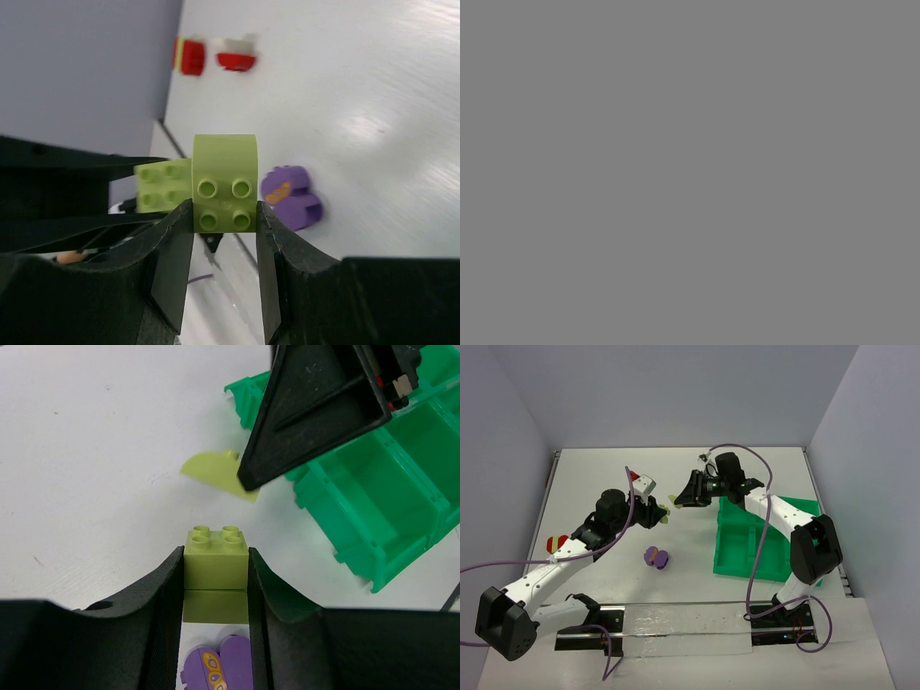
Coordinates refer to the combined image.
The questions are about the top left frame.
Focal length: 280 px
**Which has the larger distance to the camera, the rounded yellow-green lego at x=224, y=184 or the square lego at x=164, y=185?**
My answer is the square lego.

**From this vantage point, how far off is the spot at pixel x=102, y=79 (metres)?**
Maybe 0.638 metres.

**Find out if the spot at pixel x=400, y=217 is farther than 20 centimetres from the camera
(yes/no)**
Yes.

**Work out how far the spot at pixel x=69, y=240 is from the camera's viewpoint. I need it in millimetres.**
It's roughly 176 millimetres from the lens.

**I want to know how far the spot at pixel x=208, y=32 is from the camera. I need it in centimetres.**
Estimated at 50.3 centimetres.

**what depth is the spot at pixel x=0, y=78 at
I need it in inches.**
Close to 21.4 inches.

